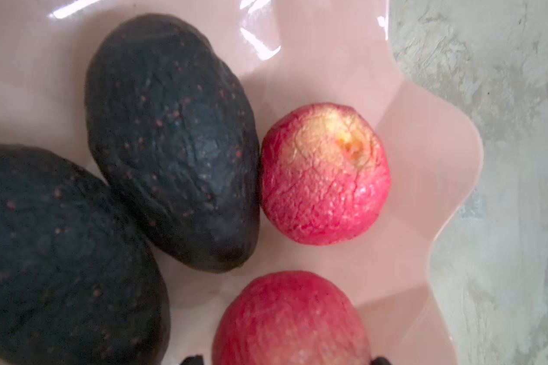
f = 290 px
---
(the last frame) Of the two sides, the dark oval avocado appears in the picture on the left.
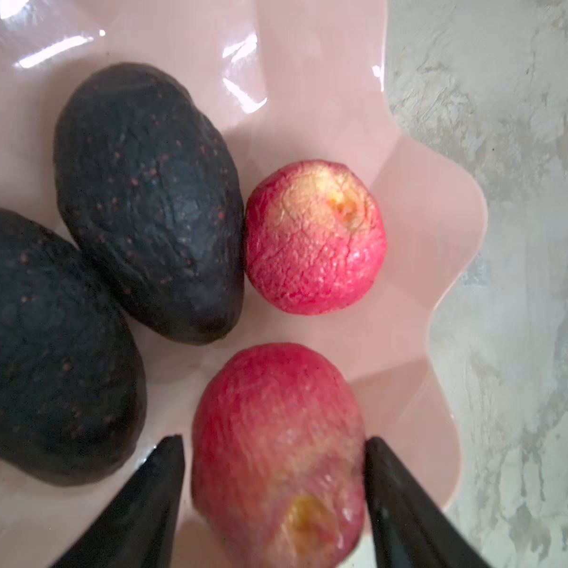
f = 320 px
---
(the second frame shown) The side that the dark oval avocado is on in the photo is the left.
